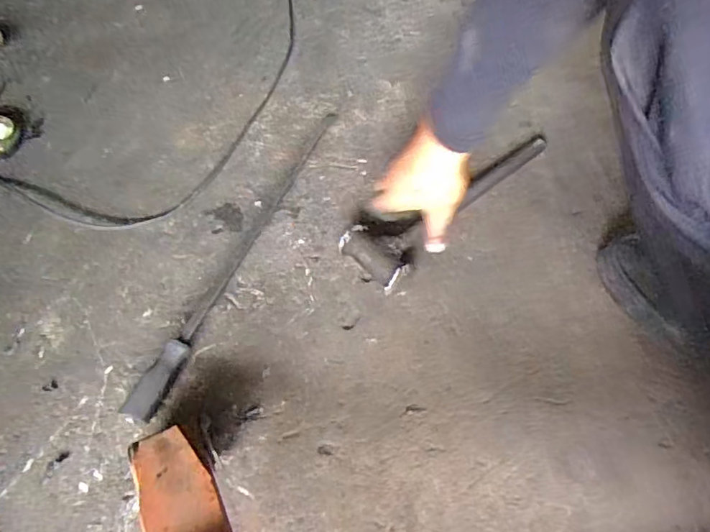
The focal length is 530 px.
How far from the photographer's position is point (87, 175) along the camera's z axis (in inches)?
30.34

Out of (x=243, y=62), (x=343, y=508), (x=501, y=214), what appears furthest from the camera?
(x=243, y=62)

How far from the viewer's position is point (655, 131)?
31.4 cm

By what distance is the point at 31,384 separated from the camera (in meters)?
0.589

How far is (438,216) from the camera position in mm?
591

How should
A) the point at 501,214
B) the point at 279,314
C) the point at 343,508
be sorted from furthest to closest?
the point at 501,214 > the point at 279,314 > the point at 343,508

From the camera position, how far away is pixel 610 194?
0.750m

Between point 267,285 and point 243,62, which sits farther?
point 243,62

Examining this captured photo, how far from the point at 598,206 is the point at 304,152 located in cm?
43.0

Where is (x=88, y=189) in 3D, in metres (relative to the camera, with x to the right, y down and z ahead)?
(-0.380, -0.109, 0.756)

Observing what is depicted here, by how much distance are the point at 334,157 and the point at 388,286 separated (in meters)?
0.263

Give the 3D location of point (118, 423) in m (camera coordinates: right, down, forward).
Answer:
(-0.253, 0.167, 0.564)

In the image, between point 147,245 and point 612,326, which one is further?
point 147,245

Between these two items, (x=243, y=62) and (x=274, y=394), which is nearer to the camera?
(x=274, y=394)

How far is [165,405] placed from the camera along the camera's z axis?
573 mm

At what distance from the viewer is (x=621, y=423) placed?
22.47 inches

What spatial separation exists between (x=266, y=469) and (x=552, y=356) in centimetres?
34.3

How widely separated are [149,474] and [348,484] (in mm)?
190

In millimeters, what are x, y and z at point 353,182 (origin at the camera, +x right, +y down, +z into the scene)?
(-3, -121, 773)

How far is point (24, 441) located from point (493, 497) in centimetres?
48.7

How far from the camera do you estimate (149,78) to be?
891mm

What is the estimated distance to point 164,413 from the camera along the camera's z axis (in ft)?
1.867

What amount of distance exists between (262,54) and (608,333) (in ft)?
2.400
